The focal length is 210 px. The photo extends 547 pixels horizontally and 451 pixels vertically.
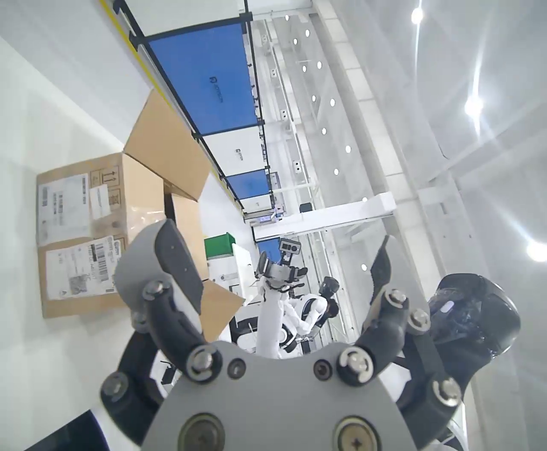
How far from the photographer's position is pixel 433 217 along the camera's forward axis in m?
6.583

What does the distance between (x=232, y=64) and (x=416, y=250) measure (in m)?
7.022

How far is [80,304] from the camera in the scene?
0.971 ft

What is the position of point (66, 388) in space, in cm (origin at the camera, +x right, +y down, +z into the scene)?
(-34.2, 26.1, 29.0)

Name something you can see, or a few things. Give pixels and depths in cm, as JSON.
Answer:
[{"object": "box", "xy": [85, 229], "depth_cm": 29.6}]

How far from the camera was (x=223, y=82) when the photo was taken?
7.918 feet

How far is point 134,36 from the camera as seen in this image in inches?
69.63

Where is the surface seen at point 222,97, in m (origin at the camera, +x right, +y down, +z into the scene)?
(-0.753, -1.673, 2.615)

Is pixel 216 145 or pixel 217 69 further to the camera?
pixel 216 145

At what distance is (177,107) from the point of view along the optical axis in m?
2.645

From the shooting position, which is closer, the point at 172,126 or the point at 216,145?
the point at 172,126

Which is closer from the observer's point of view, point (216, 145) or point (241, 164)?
point (216, 145)

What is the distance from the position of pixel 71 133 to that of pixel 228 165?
3967mm

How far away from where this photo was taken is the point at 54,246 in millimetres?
294

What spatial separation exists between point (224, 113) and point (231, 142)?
632 millimetres

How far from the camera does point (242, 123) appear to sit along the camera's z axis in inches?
122.24

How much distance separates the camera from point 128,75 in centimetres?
167.0

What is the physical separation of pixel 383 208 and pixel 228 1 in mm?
6982
